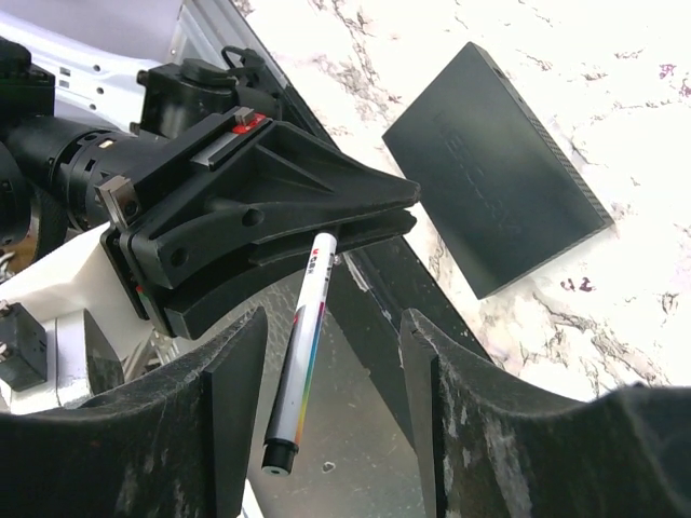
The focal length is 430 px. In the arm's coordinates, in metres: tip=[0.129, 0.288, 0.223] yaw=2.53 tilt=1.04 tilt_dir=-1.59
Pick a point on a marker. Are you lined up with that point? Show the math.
Marker: pixel (286, 421)
Where the gripper would land if it went straight down: (546, 271)
Offset right in the picture: about 0.012 m (measured in the arm's xy plane; from this camera angle, the point appears left of the landing spot)
Offset up in the picture: about -0.024 m
Picture right, in the arm's axes = (cos(yaw), sin(yaw)) = (cos(2.53), sin(2.53)) = (-0.819, 0.574)
Picture up, in the arm's axes = (-sin(yaw), cos(yaw)) = (-0.574, -0.819)
Move = offset right * picture right + offset up * picture up = 0.012 * (-0.819, 0.574) + (-0.024) * (-0.574, -0.819) = (0.004, 0.027) m
Target = tip + move = (0.129, 0.288) + (0.004, 0.027) = (0.133, 0.315) m
Length of the move = sqrt(0.004^2 + 0.027^2) = 0.027 m
Lined up (within 0.02 m)? 0.027 >= 0.02, so no
